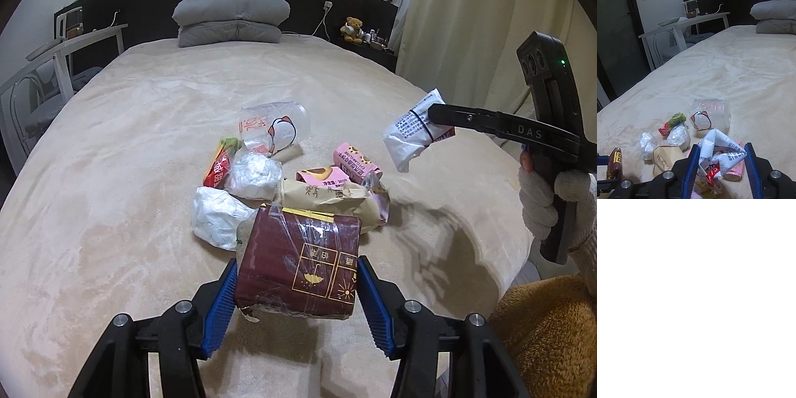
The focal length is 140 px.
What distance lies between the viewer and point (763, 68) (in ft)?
1.619

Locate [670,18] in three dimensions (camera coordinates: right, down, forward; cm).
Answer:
(-41.0, -114.2, 177.8)

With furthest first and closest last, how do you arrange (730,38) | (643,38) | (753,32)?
(643,38)
(753,32)
(730,38)

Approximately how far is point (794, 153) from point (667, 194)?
240 mm

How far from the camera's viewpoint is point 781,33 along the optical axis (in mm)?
1005

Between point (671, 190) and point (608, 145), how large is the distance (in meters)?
0.383

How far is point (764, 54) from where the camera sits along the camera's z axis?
0.614 meters

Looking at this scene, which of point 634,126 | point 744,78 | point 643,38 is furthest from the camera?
point 643,38

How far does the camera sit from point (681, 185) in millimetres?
71

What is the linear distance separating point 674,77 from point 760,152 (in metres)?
0.486

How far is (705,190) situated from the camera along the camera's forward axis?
0.575 ft

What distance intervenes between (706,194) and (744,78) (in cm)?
38.0

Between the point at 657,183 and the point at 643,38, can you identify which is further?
the point at 643,38

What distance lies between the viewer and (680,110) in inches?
15.85

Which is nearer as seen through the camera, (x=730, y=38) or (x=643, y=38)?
(x=730, y=38)

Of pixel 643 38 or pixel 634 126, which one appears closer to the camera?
pixel 634 126

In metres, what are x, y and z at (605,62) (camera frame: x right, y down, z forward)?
(-0.952, -0.390, 1.230)

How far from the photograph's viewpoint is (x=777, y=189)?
5.6 cm

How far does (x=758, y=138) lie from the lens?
255mm

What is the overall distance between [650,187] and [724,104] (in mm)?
230

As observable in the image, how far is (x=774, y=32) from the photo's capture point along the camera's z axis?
41.13 inches

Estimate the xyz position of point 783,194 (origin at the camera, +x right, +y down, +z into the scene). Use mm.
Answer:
(42, 48, 50)

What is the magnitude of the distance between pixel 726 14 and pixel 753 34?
787 mm
